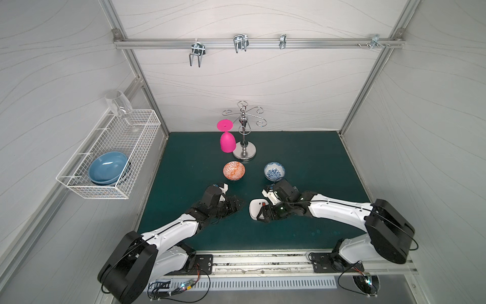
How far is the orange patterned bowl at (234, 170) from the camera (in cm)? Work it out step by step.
Opposite edges: (234, 160), (234, 180)
Real span: about 10.9 cm
Apparent span = 180 - 160 = 20 px
Focal length: about 190 px
Distance from the camera = focal length * real span / apparent span = 190 * 10.9 / 20 = 103.5 cm
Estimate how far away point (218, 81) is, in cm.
98.2
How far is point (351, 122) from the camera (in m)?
1.18
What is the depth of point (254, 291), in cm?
69.9
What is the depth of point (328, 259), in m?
0.76
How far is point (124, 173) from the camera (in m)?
0.58
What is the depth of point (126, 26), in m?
0.79
